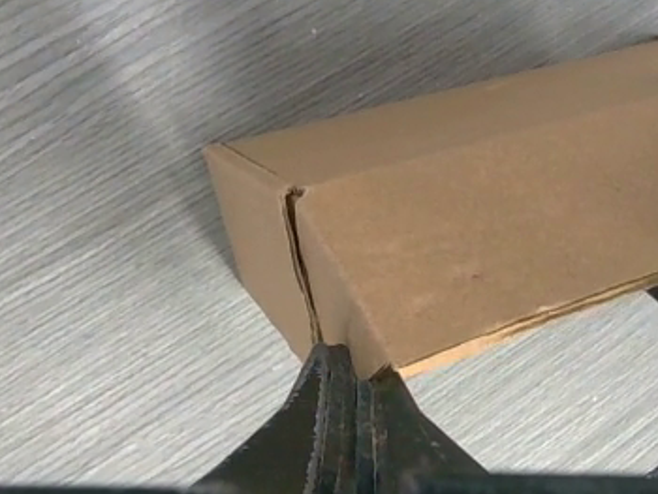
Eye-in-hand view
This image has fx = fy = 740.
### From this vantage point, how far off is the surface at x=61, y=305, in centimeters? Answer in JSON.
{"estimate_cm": 23.4}

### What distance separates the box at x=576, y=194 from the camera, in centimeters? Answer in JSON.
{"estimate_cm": 14.7}

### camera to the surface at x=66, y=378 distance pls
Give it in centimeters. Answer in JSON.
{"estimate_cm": 24.0}

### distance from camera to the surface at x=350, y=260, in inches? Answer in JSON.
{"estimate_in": 5.5}

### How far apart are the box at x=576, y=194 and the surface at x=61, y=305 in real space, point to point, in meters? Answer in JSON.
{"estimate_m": 0.162}

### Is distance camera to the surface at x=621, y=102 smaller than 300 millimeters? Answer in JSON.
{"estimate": true}

